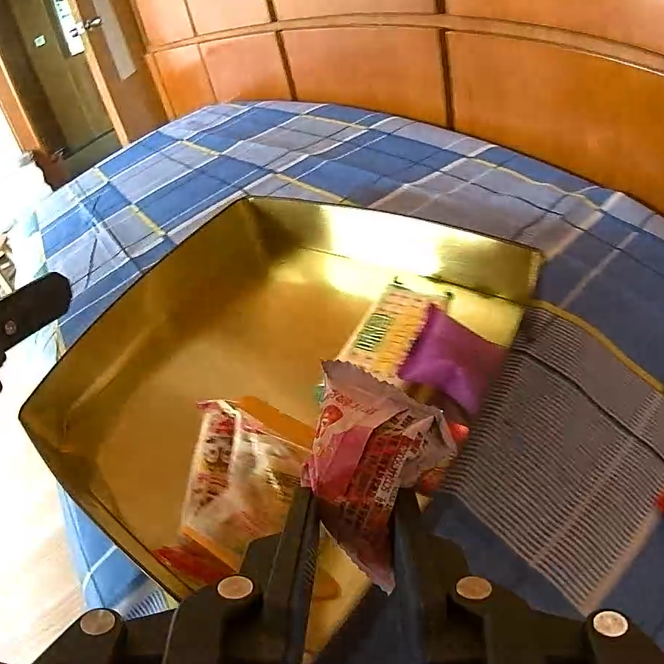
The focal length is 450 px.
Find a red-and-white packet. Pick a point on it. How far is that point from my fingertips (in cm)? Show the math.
Where the fingertips would meet: at (357, 504), depth ≈ 12.9 cm
Red-and-white packet: at (376, 438), depth ≈ 11.4 cm
Ahead = object depth − fingertip depth = 11.4 − 12.9 = -1.5 cm
Right of the fingertips ≈ 0.5 cm
Down from the fingertips ≈ -2.1 cm
Total distance = √(ahead² + right² + down²) = √((-1.5)² + 0.5² + (-2.1)²) = 2.6 cm
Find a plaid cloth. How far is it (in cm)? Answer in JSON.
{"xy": [651, 335], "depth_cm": 27.0}
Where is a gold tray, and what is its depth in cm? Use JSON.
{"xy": [266, 292], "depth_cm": 36.1}
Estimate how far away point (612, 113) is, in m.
0.352
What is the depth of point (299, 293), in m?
0.354
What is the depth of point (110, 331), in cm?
31.7
